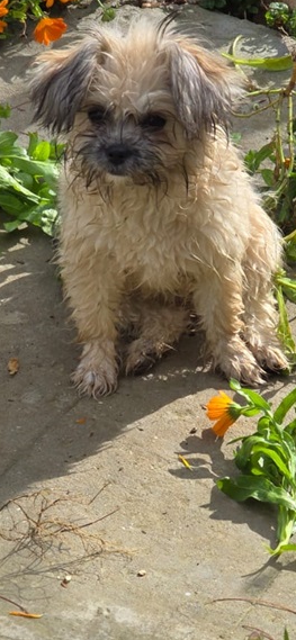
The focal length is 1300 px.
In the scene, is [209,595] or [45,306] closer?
[209,595]

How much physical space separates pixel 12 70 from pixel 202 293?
196 cm

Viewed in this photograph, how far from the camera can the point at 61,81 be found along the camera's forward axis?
3.81 metres

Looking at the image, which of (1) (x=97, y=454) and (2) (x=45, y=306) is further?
(2) (x=45, y=306)

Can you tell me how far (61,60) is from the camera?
399 cm

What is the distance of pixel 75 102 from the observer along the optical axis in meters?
3.80

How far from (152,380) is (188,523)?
76 centimetres

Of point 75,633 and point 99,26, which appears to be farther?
point 99,26

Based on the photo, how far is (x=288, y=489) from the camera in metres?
3.49

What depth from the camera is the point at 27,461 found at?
3.74 meters

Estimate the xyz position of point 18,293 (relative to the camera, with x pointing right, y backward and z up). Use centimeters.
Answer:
(-45, -451, 9)

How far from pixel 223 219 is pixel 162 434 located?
674 millimetres

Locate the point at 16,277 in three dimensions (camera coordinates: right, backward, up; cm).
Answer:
(-46, -458, 15)

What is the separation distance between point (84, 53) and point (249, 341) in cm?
104

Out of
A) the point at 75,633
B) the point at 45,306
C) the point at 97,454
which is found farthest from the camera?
the point at 45,306

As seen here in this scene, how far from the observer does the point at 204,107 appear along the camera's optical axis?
373 cm

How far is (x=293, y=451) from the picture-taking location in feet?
11.7

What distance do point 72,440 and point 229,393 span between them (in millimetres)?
535

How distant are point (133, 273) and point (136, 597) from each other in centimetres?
122

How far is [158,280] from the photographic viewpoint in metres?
4.04

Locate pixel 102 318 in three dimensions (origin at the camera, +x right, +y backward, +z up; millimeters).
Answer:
(-142, -4119, 3)

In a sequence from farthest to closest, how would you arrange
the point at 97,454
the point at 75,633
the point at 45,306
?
the point at 45,306, the point at 97,454, the point at 75,633

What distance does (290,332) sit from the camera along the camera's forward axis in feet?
14.0
